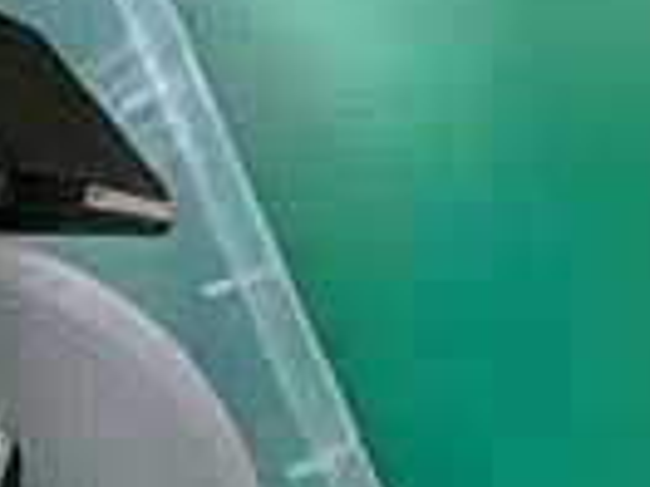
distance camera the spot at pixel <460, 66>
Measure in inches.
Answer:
23.1 inches.
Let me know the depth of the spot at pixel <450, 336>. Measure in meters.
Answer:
0.514 meters.
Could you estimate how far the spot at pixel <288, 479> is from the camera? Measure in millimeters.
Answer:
268 millimeters.
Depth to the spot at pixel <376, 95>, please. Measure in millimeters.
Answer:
536 millimeters.
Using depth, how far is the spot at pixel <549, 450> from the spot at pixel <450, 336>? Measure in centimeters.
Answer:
8.3 centimeters.
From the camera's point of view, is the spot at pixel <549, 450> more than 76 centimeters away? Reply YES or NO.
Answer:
NO.
